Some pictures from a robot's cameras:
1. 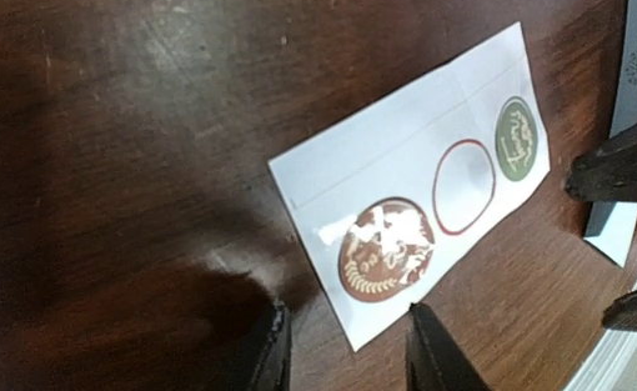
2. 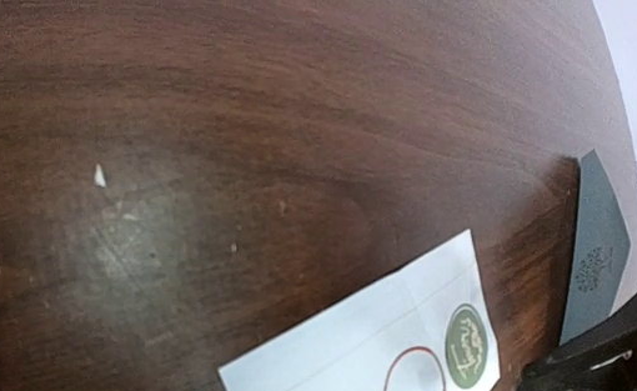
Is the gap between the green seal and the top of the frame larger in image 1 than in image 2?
no

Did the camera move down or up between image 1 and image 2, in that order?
up

